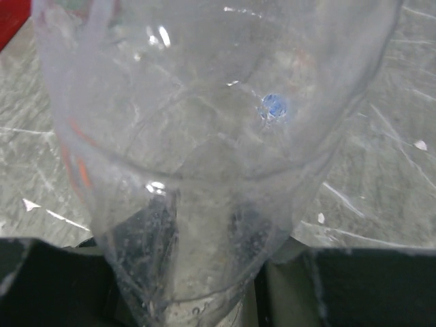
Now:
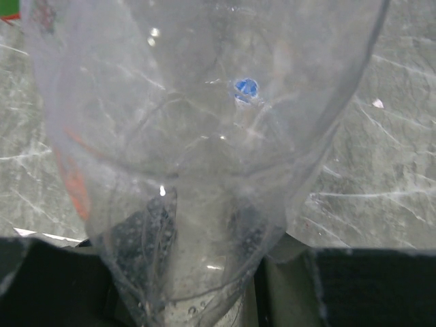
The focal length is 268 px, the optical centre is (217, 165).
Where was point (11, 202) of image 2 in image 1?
[27, 174]
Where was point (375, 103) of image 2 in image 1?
[417, 144]
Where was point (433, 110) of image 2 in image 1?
out of view
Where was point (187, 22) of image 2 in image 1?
[232, 36]
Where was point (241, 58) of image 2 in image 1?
[278, 75]
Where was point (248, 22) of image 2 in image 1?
[292, 43]
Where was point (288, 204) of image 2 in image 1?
[298, 234]
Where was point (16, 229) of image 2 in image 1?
[24, 200]
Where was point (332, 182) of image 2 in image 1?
[353, 220]
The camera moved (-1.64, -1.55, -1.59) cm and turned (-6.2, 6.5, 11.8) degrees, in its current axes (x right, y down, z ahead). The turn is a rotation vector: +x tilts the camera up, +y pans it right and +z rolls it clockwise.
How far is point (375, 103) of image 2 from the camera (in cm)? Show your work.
Same point in image 1: (417, 144)
Lens distortion: small
Without the rotation = (417, 144) rotated by (6.2, -6.5, -11.8) degrees = (366, 82)
Shift in y = 82 - 103 = -21 px
Pixels from centre = 82 - 165 = -83 px
Depth = (focal length · move down - pixels from centre · move ahead) / shift = (268 · (-1.55) - (-83) · (-1.59)) / (-21) = (-415.4 - 131.97) / (-21) = -547.37 / (-21) = 26.1 cm
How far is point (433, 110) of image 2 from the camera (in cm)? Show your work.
Same point in image 1: out of view, so can't triangulate
Estimated depth ≈ 24.3 cm
